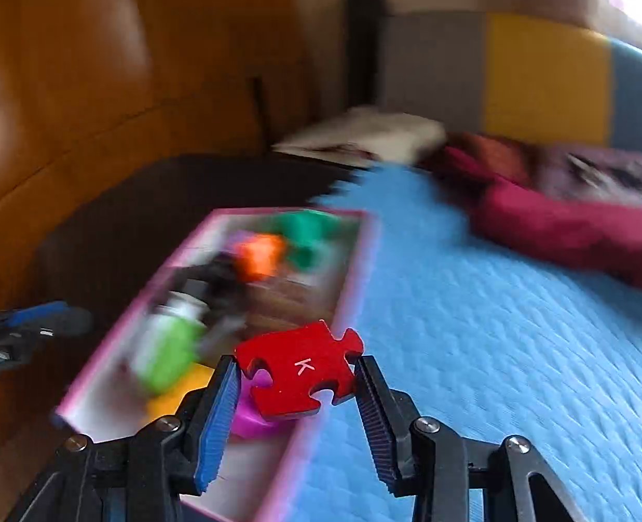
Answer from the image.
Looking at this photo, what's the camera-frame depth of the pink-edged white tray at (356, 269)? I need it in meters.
Somewhere near 0.261 meters.
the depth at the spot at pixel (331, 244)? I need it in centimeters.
Roughly 33.6 centimeters from the viewpoint.
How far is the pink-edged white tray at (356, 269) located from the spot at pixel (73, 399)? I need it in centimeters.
I'd say 25.9 centimeters.
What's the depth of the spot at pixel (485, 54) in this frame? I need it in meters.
Roughly 0.682 meters from the viewpoint.
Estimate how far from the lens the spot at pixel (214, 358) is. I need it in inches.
The camera is 9.3 inches from the spot at pixel (214, 358).
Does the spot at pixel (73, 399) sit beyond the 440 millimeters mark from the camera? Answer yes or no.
No
